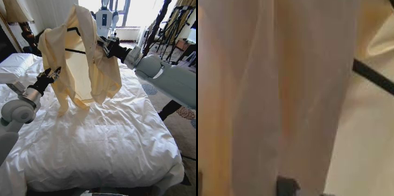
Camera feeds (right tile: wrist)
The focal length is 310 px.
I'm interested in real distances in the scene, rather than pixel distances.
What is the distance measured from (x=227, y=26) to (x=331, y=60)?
3.12 inches

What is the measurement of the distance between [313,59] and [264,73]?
0.043 meters

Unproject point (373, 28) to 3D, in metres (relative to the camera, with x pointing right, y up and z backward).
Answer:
(0.078, 0.055, -0.345)

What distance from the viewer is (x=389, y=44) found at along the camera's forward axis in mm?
368

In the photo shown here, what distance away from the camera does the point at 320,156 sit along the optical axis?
0.233 meters

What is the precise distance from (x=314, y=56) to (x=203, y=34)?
82 millimetres

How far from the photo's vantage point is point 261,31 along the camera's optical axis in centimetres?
20.5

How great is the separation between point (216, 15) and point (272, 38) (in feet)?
0.141

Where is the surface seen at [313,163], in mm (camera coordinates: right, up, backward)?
(11, -36, -231)

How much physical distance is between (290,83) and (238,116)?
48mm

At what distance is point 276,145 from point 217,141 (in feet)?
0.137

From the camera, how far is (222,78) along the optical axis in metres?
0.210

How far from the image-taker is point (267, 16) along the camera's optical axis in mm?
209

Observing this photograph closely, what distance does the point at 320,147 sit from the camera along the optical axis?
0.233 metres

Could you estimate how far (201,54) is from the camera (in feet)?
0.691

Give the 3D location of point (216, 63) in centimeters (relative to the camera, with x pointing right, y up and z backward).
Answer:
(-5.7, 1.8, -21.0)

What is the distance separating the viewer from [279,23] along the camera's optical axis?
0.229m

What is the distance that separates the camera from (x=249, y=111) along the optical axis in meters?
0.197
